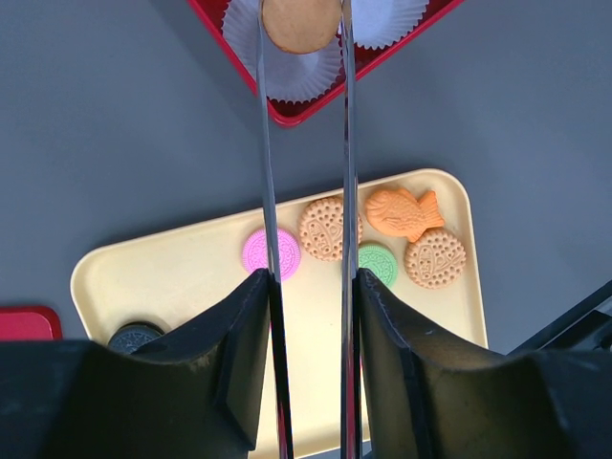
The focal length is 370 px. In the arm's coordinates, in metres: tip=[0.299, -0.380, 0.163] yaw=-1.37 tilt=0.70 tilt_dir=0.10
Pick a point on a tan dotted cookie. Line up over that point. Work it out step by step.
Tan dotted cookie: at (321, 219)
Where the gripper would land: (299, 224)
Offset right in the picture ≈ 0.016 m
Offset up in the picture ≈ 0.004 m
Picture right, in the arm's axes = (cos(yaw), sin(yaw)) = (cos(-1.37), sin(-1.37)) = (0.199, -0.980)
Picture up, in the arm's axes = (-sin(yaw), cos(yaw)) = (0.980, 0.199)
Move = offset right * picture right + offset up * picture up = 0.016 * (0.199, -0.980) + 0.004 * (0.980, 0.199) = (0.007, -0.015) m
Goal = tip + move = (0.299, -0.380) + (0.007, -0.015) = (0.306, -0.395) m
Distance to move = sqrt(0.007^2 + (-0.015)^2) = 0.017 m
Lined up already (within 0.02 m)? 0.017 < 0.02, so yes
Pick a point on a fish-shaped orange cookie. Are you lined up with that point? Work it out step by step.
Fish-shaped orange cookie: at (394, 210)
Where the gripper would land: (299, 224)
Offset right in the picture ≈ 0.069 m
Offset up in the picture ≈ 0.010 m
Picture right, in the arm's axes = (cos(yaw), sin(yaw)) = (cos(-1.37), sin(-1.37)) = (0.199, -0.980)
Picture up, in the arm's axes = (-sin(yaw), cos(yaw)) = (0.980, 0.199)
Move = offset right * picture right + offset up * picture up = 0.069 * (0.199, -0.980) + 0.010 * (0.980, 0.199) = (0.024, -0.066) m
Goal = tip + move = (0.299, -0.380) + (0.024, -0.066) = (0.323, -0.446) m
Distance to move = sqrt(0.024^2 + (-0.066)^2) = 0.070 m
Lined up (within 0.02 m)? 0.070 >= 0.02, so no
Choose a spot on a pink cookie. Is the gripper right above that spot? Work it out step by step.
Pink cookie: at (255, 246)
Where the gripper would land: (299, 224)
Offset right in the picture ≈ -0.034 m
Offset up in the picture ≈ -0.018 m
Picture right, in the arm's axes = (cos(yaw), sin(yaw)) = (cos(-1.37), sin(-1.37)) = (0.199, -0.980)
Picture up, in the arm's axes = (-sin(yaw), cos(yaw)) = (0.980, 0.199)
Move = offset right * picture right + offset up * picture up = -0.034 * (0.199, -0.980) + (-0.018) * (0.980, 0.199) = (-0.024, 0.030) m
Goal = tip + move = (0.299, -0.380) + (-0.024, 0.030) = (0.275, -0.350) m
Distance to move = sqrt((-0.024)^2 + 0.030^2) = 0.038 m
Lined up (within 0.02 m)? 0.038 >= 0.02, so no
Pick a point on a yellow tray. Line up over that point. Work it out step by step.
Yellow tray: at (163, 277)
Where the gripper would land: (299, 224)
Offset right in the picture ≈ -0.108 m
Offset up in the picture ≈ -0.042 m
Picture right, in the arm's axes = (cos(yaw), sin(yaw)) = (cos(-1.37), sin(-1.37)) = (0.199, -0.980)
Picture up, in the arm's axes = (-sin(yaw), cos(yaw)) = (0.980, 0.199)
Move = offset right * picture right + offset up * picture up = -0.108 * (0.199, -0.980) + (-0.042) * (0.980, 0.199) = (-0.063, 0.097) m
Goal = tip + move = (0.299, -0.380) + (-0.063, 0.097) = (0.236, -0.283) m
Distance to move = sqrt((-0.063)^2 + 0.097^2) = 0.116 m
Lined up already (within 0.02 m)? 0.116 >= 0.02, so no
